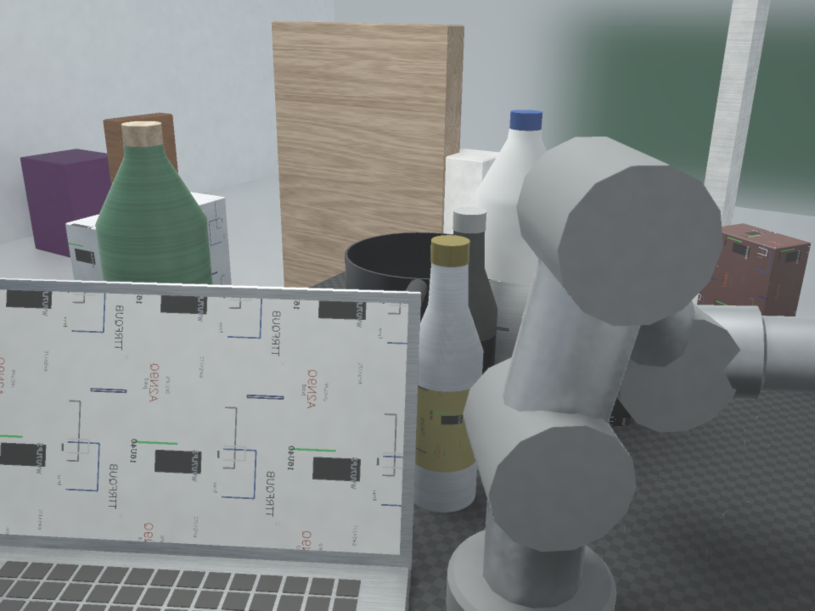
For my depth test, please say which of the spot at pixel (248, 579) and the spot at pixel (571, 465) is the farther object. Answer in a sentence. It's the spot at pixel (248, 579).
Can you estimate how far the spot at pixel (480, 515) is from the bottle at (446, 383) in cm? Tell me briefly. Straight line: 12.7 cm.
From the camera's point of view, is the bottle at (446, 383) more than 30 cm away? True or false? true
ok so the spot at pixel (480, 515) and the spot at pixel (578, 440), which one is further away from the camera in this shot
Answer in a sentence. The spot at pixel (480, 515) sits farther back.
What's the camera depth reading for the spot at pixel (115, 558) in cm? Answer in a sentence. The camera is 56.0 cm from the spot at pixel (115, 558).
Between the spot at pixel (667, 553) and the spot at pixel (136, 59), which is further from where the shot was taken? Answer in a sentence. I think the spot at pixel (136, 59).
Please give distance of the spot at pixel (248, 579) from the spot at pixel (571, 465). Give it in cm. Answer in a sentence. My estimate is 25.8 cm.
